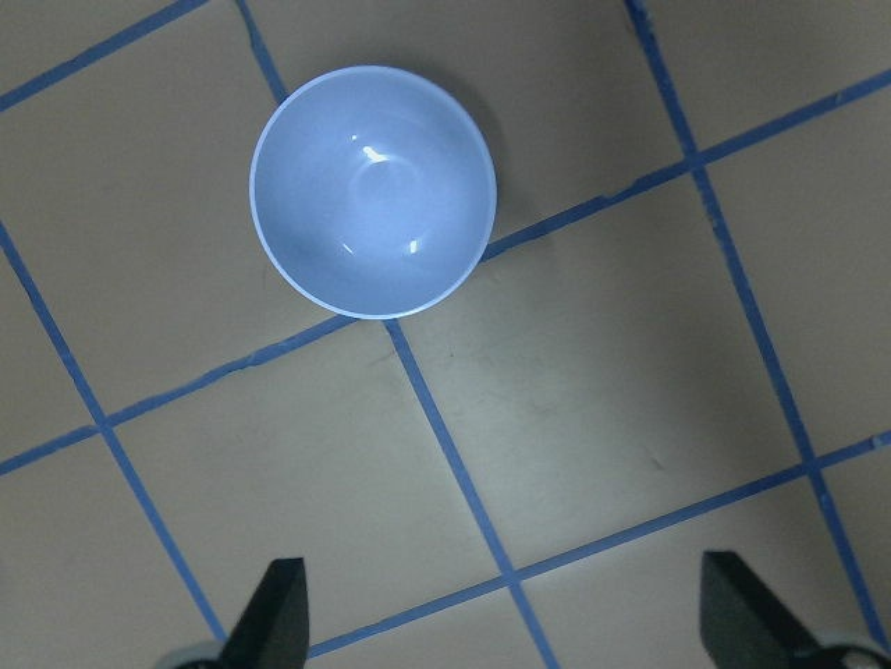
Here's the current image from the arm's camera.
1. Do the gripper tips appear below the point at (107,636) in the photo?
No.
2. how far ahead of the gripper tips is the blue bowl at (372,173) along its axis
That'd be 0.304 m.
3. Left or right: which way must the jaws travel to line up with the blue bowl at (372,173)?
Looks like left.
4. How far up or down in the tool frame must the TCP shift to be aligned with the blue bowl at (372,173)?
Move 0.137 m up.
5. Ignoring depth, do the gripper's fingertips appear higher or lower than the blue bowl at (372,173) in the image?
In the image, the gripper's fingertips appear lower than the blue bowl at (372,173).
